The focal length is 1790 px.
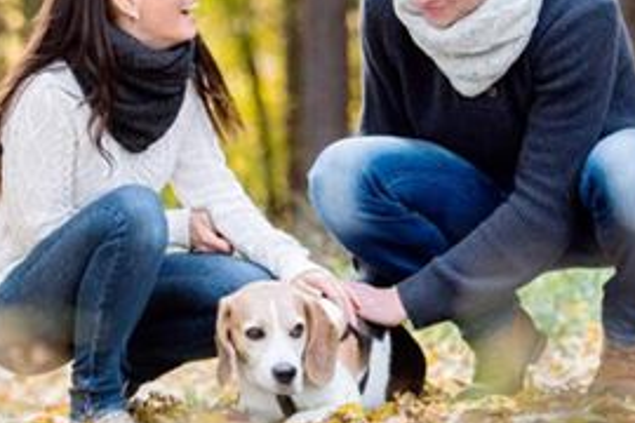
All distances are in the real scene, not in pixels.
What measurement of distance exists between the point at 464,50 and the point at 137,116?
988 mm

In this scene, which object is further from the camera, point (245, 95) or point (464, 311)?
point (245, 95)

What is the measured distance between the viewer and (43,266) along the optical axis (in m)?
5.28

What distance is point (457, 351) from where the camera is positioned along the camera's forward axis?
766 cm

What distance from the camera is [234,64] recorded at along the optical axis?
1087 inches

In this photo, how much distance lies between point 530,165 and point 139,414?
1.43 metres

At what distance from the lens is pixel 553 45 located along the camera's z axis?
16.6ft

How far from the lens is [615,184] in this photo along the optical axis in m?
5.05

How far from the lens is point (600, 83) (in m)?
5.08

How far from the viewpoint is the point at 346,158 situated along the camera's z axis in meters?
5.53

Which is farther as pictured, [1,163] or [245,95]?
[245,95]

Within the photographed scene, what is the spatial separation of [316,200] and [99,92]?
0.85 meters

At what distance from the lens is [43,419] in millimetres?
5551

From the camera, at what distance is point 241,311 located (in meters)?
5.16

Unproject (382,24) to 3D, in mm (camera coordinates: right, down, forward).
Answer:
(193, -558, 5360)

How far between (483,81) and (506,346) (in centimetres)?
85

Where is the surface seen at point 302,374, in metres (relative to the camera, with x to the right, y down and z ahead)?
(-0.04, 0.46, 5.09)

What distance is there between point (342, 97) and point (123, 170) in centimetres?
723

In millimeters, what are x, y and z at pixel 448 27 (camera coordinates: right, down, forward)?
(366, -519, 5062)

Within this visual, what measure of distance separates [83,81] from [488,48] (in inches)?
46.4
